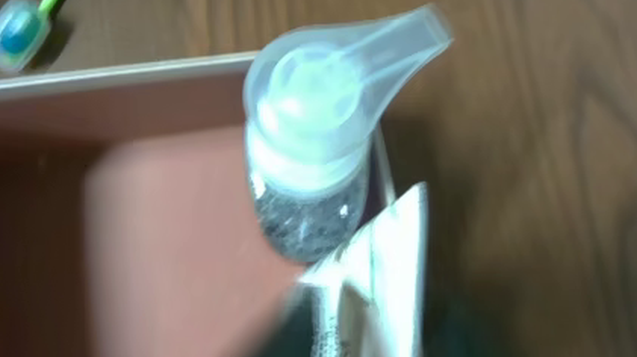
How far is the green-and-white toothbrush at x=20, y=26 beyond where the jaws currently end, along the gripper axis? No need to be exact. About 19 centimetres along the axis.
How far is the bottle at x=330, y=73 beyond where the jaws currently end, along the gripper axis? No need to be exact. About 5 centimetres along the axis.
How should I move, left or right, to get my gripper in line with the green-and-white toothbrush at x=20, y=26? It's left for the green-and-white toothbrush at x=20, y=26.
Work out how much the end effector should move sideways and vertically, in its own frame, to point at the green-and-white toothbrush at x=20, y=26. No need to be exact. Shift 19 centimetres left and 2 centimetres up.
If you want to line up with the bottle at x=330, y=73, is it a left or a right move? left
